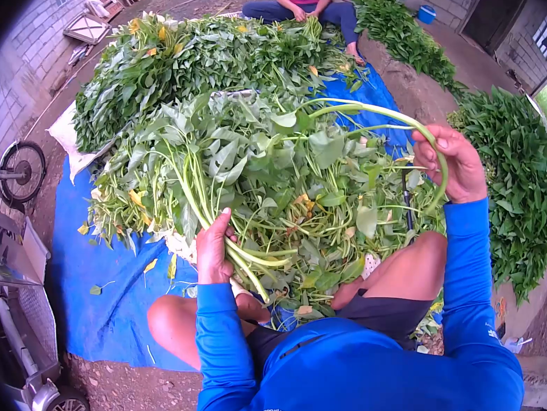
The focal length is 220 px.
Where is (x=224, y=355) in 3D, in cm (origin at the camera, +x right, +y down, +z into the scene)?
(-9.1, 26.3, 30.7)

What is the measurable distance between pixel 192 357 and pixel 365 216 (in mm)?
430

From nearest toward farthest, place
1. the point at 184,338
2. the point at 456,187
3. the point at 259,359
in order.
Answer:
1. the point at 456,187
2. the point at 184,338
3. the point at 259,359

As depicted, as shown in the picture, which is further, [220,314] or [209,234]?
[209,234]

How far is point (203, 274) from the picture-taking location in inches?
14.20

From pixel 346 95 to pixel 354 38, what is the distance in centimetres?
60.0

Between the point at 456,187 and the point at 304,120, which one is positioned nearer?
the point at 456,187

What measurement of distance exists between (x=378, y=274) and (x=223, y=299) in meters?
0.41

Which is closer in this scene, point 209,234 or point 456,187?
point 456,187

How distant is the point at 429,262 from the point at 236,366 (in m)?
0.45

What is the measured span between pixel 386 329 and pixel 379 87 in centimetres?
131.9

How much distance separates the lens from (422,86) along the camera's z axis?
2.586 ft

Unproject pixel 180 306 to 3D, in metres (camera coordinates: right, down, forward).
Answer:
(-0.192, 0.200, 0.371)

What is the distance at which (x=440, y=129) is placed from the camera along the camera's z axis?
21.8 centimetres

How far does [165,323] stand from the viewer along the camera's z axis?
0.33m

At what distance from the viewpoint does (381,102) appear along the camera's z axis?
1.06 m

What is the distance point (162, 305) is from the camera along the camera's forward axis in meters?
0.35

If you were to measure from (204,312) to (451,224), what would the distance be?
468 mm

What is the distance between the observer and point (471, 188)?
217 millimetres

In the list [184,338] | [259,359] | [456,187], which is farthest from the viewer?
[259,359]

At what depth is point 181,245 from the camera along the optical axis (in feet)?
2.66

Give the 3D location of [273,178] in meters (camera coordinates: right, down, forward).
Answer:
(0.001, -0.086, 0.683)

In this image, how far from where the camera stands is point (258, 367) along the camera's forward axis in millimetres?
362
